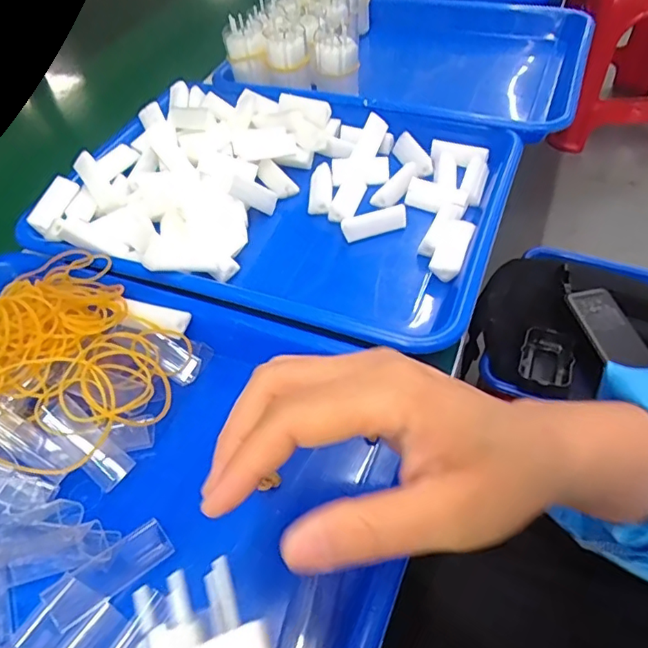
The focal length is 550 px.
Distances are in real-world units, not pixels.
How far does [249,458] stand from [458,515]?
72 millimetres

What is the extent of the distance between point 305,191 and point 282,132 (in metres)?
0.054

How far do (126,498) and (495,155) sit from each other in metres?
0.370

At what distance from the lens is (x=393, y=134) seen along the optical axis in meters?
0.472

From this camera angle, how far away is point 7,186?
164.7 cm

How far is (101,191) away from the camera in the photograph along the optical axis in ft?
1.415

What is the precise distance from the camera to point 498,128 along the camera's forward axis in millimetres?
449

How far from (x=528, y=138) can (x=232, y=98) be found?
0.888ft

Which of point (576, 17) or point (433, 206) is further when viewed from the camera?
point (576, 17)

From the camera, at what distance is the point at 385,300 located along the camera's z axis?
364 millimetres

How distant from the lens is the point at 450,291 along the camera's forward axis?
366mm

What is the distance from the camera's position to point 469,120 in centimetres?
45.9

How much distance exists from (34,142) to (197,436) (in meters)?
1.555

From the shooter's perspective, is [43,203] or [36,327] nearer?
[36,327]

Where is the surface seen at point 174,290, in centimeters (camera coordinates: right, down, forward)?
(-9.5, -2.1, 34.9)

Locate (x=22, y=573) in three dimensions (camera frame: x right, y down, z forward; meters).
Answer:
(-0.143, 0.118, 0.261)

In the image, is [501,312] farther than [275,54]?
Yes

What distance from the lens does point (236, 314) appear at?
333mm

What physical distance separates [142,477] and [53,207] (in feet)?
0.749

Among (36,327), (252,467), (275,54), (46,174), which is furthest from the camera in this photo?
(46,174)

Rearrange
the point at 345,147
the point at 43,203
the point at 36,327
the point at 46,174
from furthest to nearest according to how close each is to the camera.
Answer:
the point at 46,174 → the point at 345,147 → the point at 43,203 → the point at 36,327

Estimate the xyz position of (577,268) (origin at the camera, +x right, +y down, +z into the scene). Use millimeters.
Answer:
(319, -70, 693)

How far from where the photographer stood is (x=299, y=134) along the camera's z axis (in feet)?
1.506
